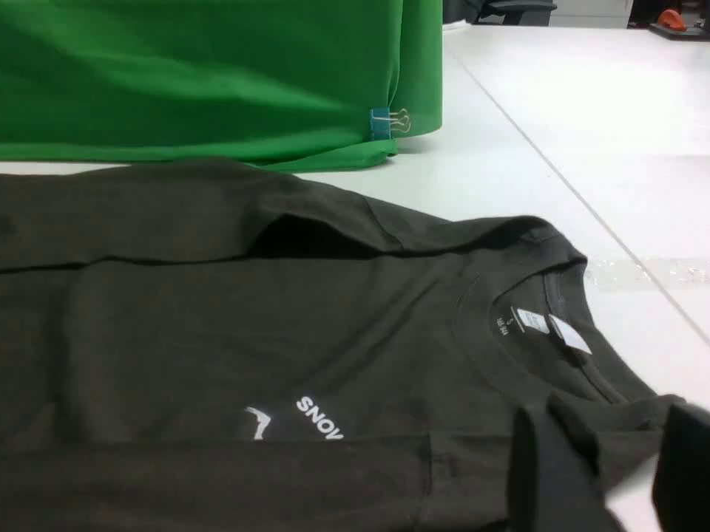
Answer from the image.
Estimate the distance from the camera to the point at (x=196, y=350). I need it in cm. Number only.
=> 38.5
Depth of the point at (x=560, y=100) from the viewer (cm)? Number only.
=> 87.3
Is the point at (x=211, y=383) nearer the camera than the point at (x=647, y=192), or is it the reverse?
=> point at (x=211, y=383)
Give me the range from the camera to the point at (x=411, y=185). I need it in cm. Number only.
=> 62.0
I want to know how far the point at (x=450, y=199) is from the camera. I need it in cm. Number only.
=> 59.6
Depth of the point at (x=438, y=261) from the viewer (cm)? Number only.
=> 48.2
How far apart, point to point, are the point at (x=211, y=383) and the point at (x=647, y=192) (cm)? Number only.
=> 45.6
